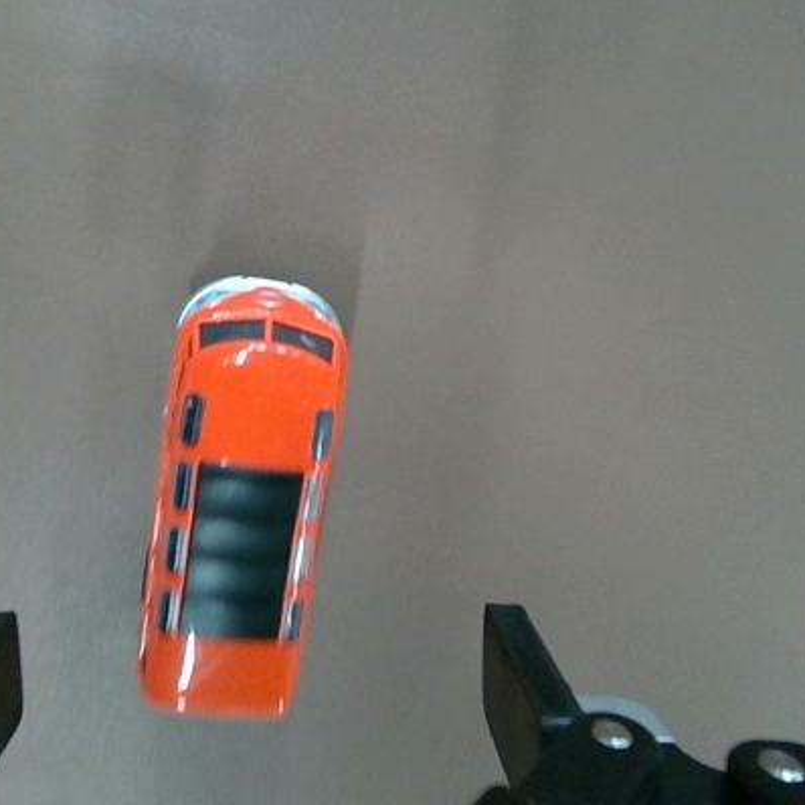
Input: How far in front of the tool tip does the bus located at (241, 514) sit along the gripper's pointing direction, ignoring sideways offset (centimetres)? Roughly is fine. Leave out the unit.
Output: 5
